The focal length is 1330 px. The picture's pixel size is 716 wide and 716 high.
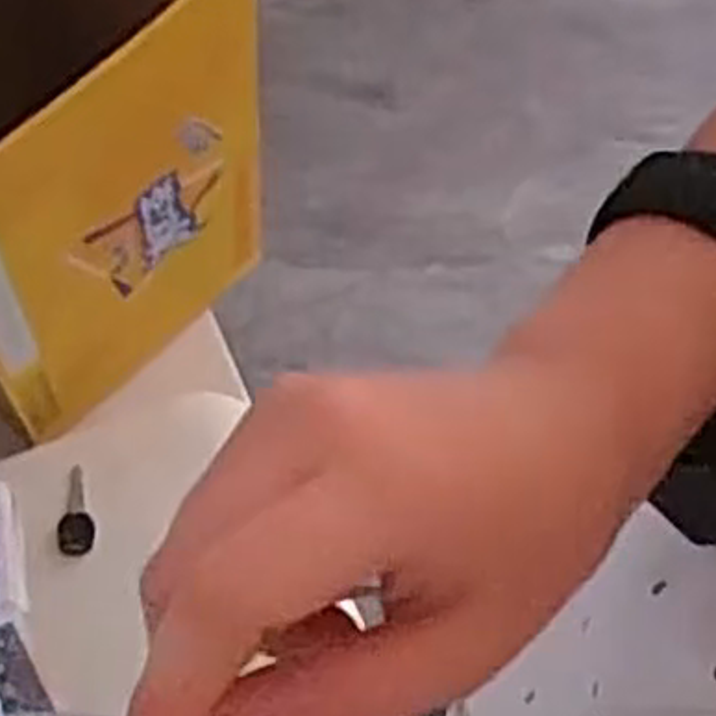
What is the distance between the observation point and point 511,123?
1476 millimetres

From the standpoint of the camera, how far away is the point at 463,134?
1469 millimetres

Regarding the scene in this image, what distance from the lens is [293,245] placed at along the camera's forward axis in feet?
4.60

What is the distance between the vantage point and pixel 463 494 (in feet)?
0.84

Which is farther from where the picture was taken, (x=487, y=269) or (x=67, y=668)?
(x=487, y=269)

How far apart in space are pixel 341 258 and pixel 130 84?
0.72m

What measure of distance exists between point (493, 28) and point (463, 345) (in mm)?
376

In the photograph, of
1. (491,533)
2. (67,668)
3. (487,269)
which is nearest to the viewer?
(491,533)

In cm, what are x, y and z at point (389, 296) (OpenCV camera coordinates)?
(3.2, -6.1, 139.0)

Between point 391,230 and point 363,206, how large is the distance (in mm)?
39

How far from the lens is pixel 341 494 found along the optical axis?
24.9cm

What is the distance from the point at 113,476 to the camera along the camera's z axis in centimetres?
83.1

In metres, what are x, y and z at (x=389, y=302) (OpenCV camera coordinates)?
(0.032, -0.055, 1.385)

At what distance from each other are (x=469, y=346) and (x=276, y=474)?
1.12 meters

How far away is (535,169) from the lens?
4.801 ft

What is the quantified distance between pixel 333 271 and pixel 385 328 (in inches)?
3.29

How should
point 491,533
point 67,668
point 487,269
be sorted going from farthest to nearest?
1. point 487,269
2. point 67,668
3. point 491,533

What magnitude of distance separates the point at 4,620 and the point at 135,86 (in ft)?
1.04

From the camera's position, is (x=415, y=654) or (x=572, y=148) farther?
(x=572, y=148)

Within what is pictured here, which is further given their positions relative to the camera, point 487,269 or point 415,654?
point 487,269

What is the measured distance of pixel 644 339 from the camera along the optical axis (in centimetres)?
30.5

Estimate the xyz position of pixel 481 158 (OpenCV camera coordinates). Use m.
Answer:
(0.133, -0.212, 1.462)

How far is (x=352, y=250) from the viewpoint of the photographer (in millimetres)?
1409
